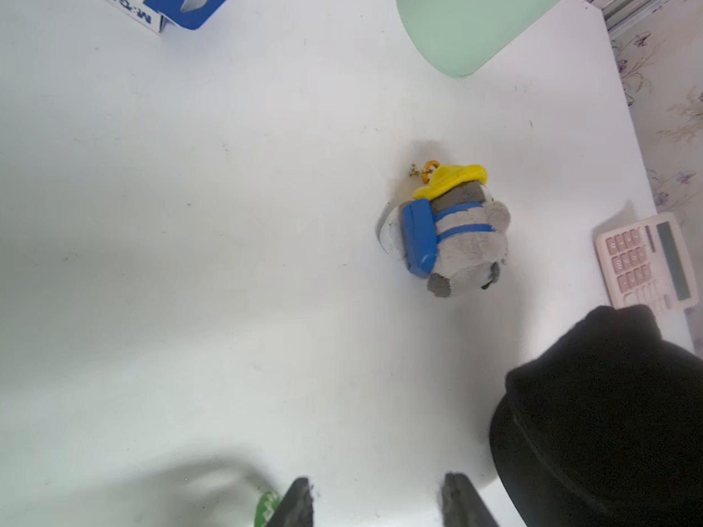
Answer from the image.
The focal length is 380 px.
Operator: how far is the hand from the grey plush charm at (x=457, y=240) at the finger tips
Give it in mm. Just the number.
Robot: 167
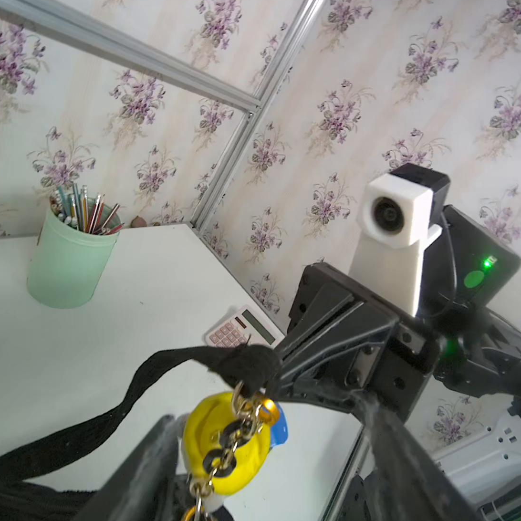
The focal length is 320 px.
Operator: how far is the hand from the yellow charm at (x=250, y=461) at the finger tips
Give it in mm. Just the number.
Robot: 61
